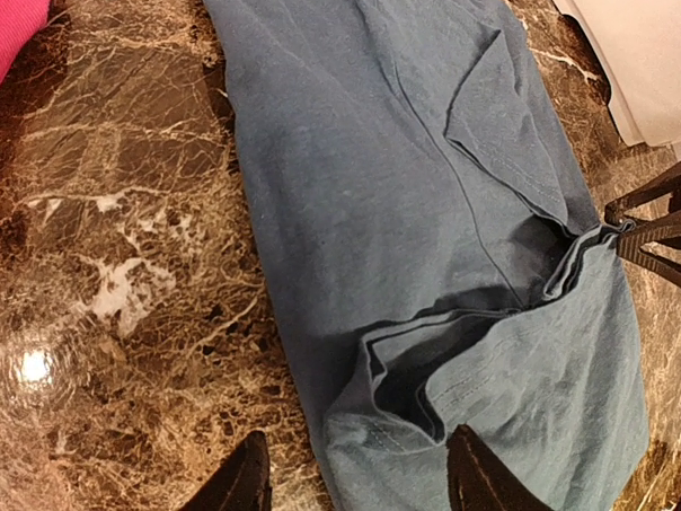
Measured along the approach axis, the fingertips are short of the cloth @ (447, 284) by 8 cm.
To line the gripper up with the cloth @ (447, 284), it should move 4 cm to the right and 0 cm up.
